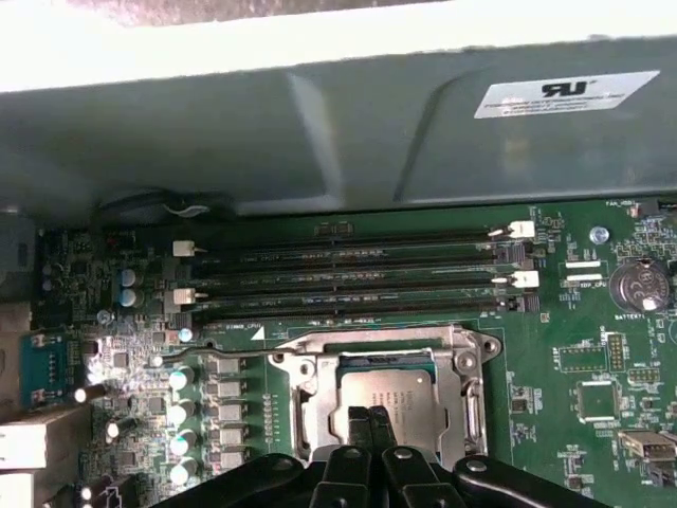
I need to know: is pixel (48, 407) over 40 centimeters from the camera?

No.

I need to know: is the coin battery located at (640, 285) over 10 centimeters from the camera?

Yes.

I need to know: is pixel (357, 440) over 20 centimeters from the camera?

No.

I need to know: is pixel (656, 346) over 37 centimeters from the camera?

No.

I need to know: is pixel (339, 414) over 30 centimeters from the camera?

No.

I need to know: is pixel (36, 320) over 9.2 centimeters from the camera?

Yes.

